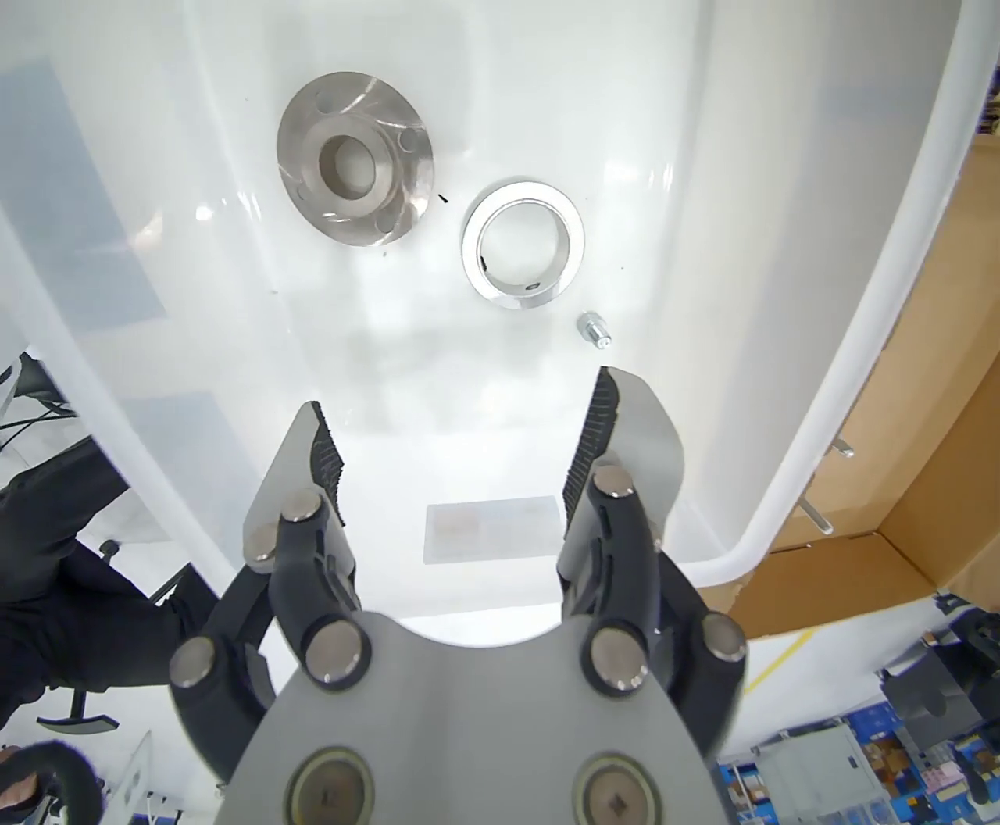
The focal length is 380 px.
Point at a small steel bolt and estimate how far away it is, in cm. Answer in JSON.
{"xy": [594, 329], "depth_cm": 17.7}
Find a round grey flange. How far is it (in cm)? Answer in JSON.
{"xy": [355, 167], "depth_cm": 12.3}
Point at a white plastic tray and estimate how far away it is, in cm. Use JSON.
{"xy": [859, 352], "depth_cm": 8.6}
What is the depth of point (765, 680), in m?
2.777
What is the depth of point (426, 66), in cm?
12.3
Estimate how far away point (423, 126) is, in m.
0.129
